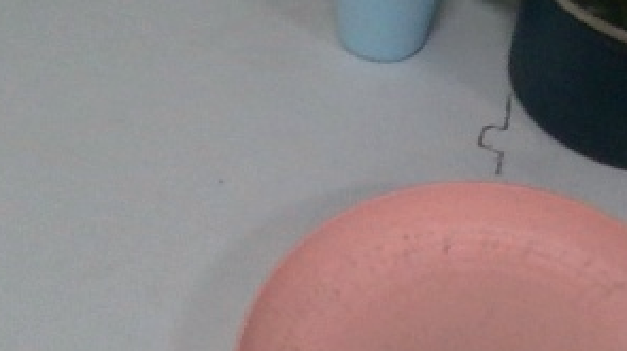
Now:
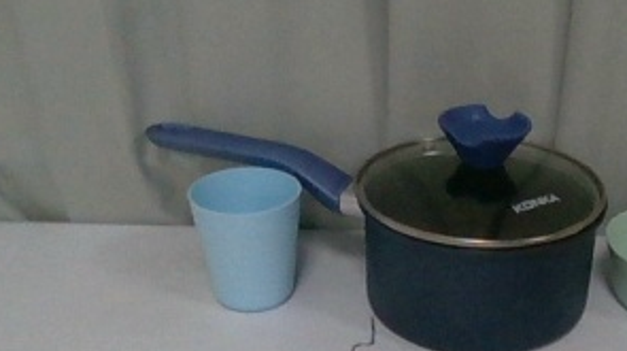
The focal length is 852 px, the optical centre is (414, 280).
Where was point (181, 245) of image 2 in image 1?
out of view
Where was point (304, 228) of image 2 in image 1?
out of view
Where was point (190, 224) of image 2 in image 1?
out of view
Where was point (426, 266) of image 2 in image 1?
[590, 61]
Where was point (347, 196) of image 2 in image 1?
out of view
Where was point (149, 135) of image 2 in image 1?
out of view
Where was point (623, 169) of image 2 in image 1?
out of view
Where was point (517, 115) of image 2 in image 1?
out of view
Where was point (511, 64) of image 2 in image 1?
out of view
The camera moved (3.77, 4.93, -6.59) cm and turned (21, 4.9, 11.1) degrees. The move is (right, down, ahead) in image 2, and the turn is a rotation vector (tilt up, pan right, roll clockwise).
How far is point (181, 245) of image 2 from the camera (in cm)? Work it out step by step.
Same point in image 1: out of view, so can't triangulate
Depth by eye ≈ 67.9 cm
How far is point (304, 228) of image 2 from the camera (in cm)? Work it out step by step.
Same point in image 1: out of view, so can't triangulate
Depth by eye ≈ 70.5 cm
